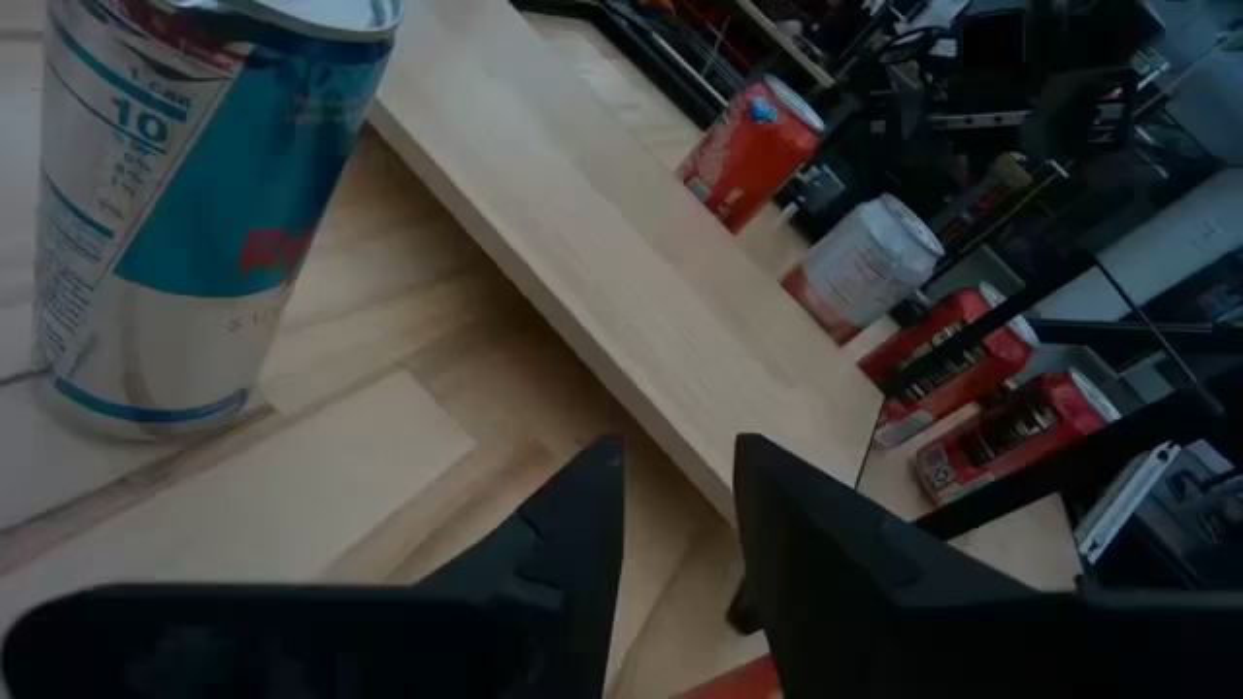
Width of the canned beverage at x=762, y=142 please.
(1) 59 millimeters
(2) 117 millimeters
1
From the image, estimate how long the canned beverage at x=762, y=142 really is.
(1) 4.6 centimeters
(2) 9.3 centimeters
2
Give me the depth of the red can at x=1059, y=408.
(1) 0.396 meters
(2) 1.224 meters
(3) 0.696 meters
1
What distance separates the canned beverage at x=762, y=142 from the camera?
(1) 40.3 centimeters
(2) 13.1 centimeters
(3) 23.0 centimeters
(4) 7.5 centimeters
1
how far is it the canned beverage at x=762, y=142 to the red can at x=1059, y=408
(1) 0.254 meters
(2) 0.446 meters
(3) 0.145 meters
1
